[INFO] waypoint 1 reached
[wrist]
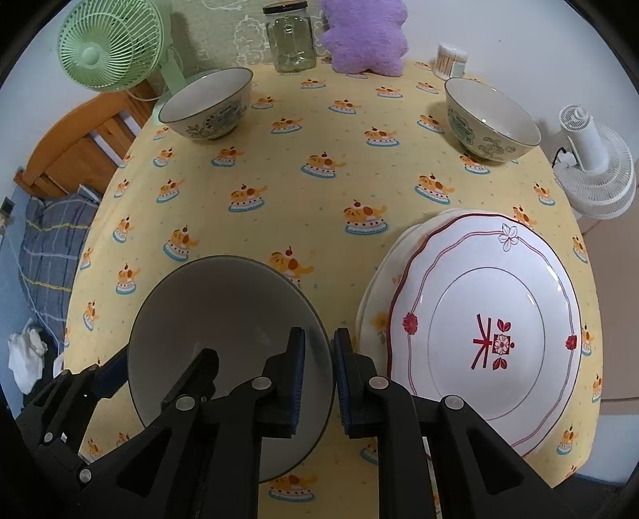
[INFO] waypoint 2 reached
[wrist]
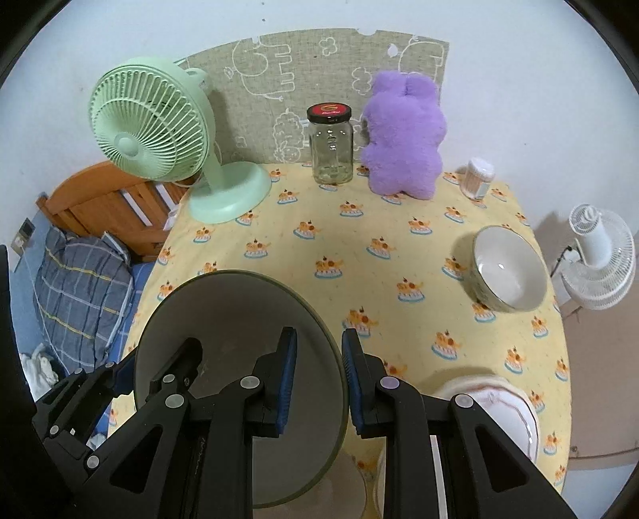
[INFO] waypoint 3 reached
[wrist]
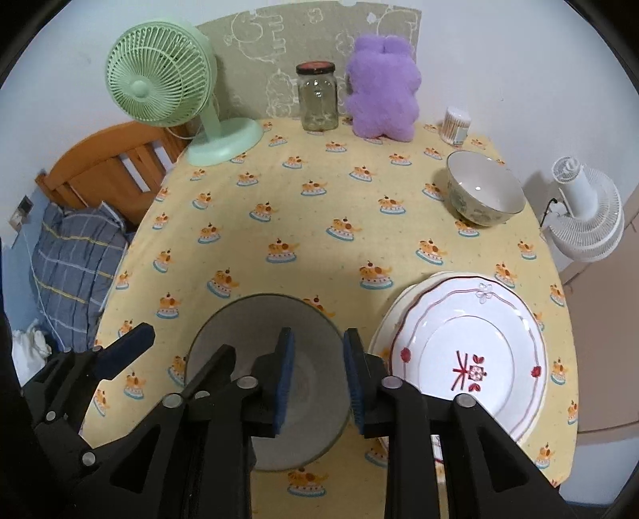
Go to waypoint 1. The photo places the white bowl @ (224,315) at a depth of 15 centimeters.
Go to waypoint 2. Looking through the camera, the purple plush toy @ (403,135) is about 32 centimeters away.
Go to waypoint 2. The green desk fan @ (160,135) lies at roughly 21 centimeters from the camera.
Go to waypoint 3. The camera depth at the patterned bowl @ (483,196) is 30 centimeters.
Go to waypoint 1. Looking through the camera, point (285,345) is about 14 centimeters away.
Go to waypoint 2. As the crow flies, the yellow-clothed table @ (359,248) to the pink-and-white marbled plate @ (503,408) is 29 centimeters.
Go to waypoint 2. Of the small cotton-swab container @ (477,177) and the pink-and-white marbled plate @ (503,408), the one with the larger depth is the small cotton-swab container.
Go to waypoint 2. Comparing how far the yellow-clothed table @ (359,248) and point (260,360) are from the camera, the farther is the yellow-clothed table @ (359,248).
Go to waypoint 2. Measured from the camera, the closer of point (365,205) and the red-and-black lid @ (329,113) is the red-and-black lid @ (329,113).
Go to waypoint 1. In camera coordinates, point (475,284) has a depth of 15 centimeters.
